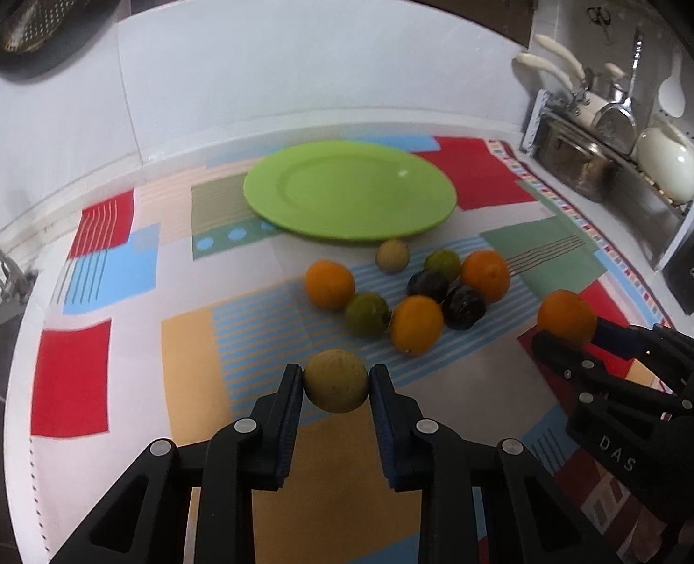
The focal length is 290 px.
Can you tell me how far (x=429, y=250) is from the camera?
9.50 inches

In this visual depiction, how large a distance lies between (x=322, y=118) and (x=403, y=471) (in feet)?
1.295

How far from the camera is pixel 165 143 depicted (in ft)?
0.905

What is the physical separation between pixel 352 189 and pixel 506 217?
18.4 centimetres

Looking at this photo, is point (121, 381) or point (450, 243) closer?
point (121, 381)

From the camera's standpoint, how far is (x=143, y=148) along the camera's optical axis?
0.866 feet

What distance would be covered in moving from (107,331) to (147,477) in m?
0.180

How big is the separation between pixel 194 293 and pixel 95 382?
0.104 m

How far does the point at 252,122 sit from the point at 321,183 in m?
0.136

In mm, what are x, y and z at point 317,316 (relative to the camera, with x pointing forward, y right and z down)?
(188, -19, 22)

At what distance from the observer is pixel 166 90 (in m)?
0.229

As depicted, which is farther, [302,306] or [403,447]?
[302,306]

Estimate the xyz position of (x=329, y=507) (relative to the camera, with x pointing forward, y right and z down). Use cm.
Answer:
(10.9, -0.7, 11.0)

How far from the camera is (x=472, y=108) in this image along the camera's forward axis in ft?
1.380

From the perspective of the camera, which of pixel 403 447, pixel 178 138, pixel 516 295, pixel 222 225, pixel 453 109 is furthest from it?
pixel 453 109

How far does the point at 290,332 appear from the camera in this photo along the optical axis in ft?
0.585

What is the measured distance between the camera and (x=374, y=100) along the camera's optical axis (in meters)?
0.357

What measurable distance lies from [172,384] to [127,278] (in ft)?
0.402

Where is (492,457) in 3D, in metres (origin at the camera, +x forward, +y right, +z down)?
(0.062, 0.042, 0.048)

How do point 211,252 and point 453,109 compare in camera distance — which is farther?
point 453,109

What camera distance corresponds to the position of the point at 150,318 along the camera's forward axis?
0.574ft

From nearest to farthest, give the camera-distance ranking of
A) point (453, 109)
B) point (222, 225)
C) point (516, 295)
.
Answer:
point (516, 295)
point (222, 225)
point (453, 109)

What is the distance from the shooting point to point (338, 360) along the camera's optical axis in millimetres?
108
